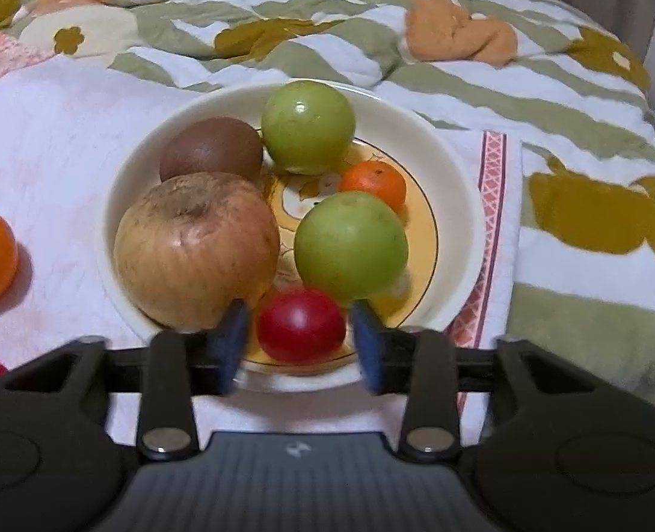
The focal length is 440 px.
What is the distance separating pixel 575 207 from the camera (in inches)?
16.10

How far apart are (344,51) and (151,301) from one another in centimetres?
56.7

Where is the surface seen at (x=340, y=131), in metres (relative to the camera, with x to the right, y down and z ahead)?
(0.008, -0.073, 0.240)

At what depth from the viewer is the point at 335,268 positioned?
0.640 ft

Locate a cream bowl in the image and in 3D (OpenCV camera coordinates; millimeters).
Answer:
(460, 194), at (73, -37, 236)

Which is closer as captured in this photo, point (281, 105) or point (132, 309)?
point (132, 309)

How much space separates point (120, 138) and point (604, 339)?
0.437 m

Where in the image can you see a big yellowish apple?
(195,248)

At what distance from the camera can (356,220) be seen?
7.67 inches

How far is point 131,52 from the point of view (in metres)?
0.665

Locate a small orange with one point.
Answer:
(372, 184)

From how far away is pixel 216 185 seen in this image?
0.183m

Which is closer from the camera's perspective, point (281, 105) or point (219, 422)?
point (219, 422)

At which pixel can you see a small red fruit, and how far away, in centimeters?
(301, 324), 15.0 centimeters

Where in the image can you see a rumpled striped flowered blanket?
[351,14]

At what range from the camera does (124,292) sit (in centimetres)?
18.8

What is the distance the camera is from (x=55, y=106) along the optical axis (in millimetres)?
310

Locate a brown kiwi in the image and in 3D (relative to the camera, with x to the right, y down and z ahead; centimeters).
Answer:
[209, 150], at (-6.2, -6.0, 22.4)

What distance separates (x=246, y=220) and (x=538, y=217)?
1.142 ft

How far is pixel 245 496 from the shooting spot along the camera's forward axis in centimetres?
5.0

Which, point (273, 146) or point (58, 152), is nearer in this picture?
point (273, 146)

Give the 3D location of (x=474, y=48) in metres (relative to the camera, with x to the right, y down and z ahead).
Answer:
(0.265, -0.372, 0.693)

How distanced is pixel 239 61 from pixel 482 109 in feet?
1.298
